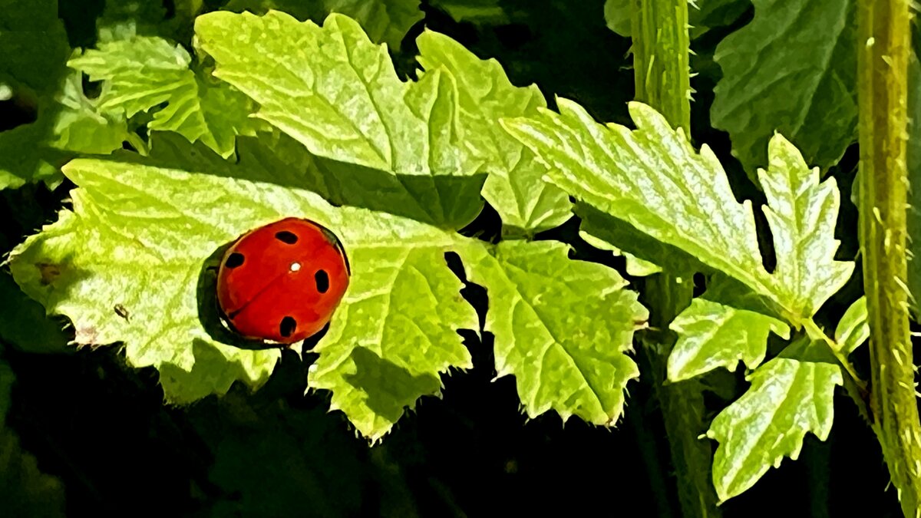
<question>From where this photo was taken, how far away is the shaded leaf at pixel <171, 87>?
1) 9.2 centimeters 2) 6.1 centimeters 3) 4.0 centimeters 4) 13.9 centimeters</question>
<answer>1</answer>
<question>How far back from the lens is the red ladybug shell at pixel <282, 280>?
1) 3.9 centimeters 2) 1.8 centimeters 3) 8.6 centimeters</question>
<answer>3</answer>
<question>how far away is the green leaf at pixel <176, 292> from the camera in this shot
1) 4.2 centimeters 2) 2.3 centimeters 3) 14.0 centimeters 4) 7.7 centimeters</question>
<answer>4</answer>
